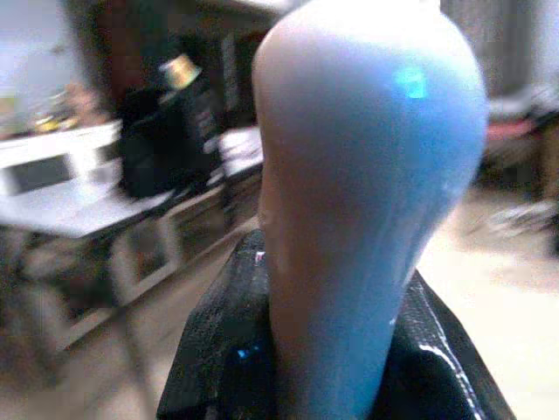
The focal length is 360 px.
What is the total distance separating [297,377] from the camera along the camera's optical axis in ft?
0.195

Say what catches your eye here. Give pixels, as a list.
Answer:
- broom handle (367,175)

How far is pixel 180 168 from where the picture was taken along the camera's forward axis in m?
0.876

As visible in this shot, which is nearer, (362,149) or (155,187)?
(362,149)

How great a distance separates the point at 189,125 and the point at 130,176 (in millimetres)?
191

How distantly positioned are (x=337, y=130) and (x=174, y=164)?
0.871 m

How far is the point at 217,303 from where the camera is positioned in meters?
0.065

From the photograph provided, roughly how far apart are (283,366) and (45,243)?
34.07 inches

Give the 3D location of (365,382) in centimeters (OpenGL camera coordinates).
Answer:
(1.4, -2.9, -5.8)

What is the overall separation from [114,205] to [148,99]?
27.5 centimetres

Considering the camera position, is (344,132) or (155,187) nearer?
(344,132)

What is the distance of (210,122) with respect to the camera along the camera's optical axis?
2.917 feet

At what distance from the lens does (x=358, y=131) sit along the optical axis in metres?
0.057

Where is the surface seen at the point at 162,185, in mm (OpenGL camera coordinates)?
(-297, 63, -891)

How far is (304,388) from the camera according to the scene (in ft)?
0.196

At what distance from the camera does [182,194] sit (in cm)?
89.6

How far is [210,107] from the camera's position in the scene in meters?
0.892
